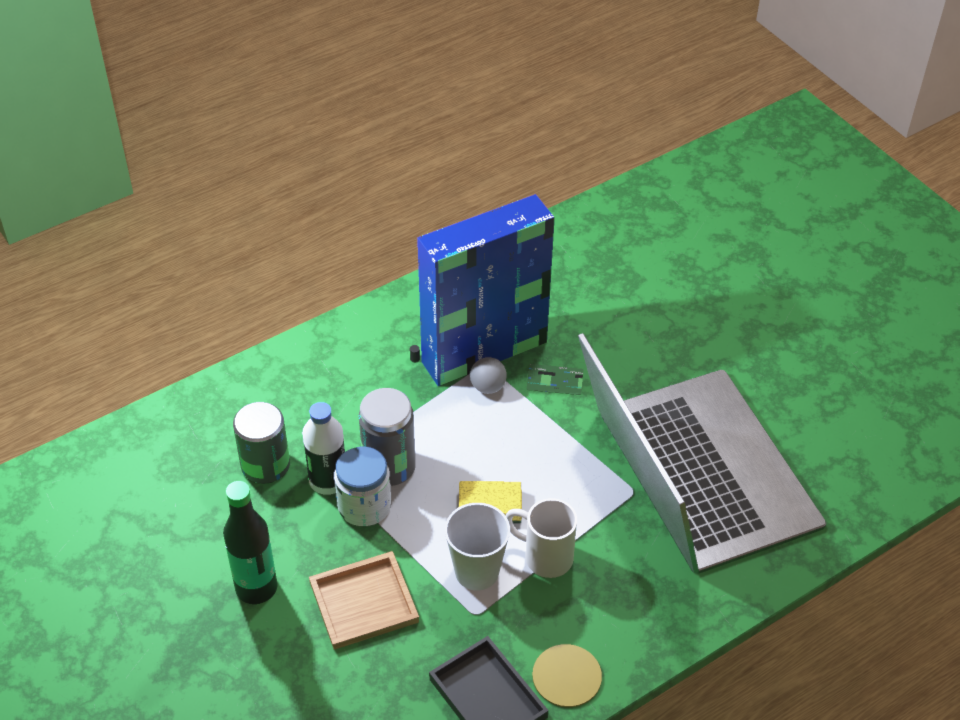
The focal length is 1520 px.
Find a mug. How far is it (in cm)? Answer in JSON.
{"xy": [548, 524], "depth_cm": 217.7}
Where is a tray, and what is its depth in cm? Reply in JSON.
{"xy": [486, 686], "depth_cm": 205.0}
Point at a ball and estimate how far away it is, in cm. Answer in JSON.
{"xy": [488, 375], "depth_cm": 234.1}
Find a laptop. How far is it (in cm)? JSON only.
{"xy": [706, 466], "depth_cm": 228.0}
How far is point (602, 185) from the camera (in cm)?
269.9
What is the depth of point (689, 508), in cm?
223.0
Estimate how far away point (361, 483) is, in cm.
214.6
